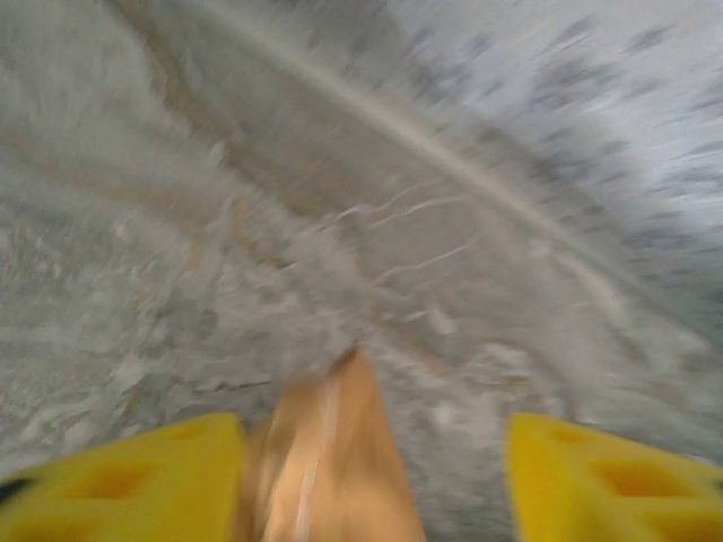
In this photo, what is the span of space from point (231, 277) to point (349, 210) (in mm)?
91

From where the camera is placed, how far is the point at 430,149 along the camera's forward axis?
1.104 feet

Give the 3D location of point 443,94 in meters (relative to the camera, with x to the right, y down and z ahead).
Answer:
(0.053, -0.124, 0.309)

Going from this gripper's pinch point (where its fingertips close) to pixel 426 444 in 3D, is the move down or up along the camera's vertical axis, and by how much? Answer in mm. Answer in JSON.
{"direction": "down", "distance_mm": 87}

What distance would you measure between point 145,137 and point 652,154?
1.042 ft

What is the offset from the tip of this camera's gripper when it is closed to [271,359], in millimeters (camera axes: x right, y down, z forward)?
(-61, 20, 185)

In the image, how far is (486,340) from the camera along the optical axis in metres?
0.34

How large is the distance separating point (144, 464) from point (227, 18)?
29.9cm

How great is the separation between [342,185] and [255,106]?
76mm

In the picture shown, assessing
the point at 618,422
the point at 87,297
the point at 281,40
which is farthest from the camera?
the point at 618,422

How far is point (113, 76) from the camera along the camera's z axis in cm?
26.0

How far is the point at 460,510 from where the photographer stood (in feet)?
1.04

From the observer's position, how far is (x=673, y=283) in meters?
0.42

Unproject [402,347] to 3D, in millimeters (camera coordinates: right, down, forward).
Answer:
(25, 53, 312)

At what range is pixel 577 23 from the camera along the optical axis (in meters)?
0.22

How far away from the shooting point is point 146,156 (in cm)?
26.2

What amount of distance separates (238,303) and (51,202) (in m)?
0.12

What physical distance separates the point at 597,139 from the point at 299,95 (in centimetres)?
20.1

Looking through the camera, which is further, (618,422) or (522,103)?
(618,422)

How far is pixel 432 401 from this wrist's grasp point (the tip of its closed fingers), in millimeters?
235

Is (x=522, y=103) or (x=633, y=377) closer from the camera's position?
(x=522, y=103)

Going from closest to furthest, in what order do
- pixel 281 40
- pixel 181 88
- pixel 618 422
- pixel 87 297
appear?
1. pixel 87 297
2. pixel 181 88
3. pixel 281 40
4. pixel 618 422

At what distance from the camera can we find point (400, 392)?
30.8 cm

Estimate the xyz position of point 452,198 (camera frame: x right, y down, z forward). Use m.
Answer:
(0.065, -0.056, 0.339)

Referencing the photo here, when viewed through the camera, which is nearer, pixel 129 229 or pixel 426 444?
pixel 129 229

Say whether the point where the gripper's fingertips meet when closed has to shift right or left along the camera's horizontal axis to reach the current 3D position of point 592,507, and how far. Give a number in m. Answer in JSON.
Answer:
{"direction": "right", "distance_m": 0.029}

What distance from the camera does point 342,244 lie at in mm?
302
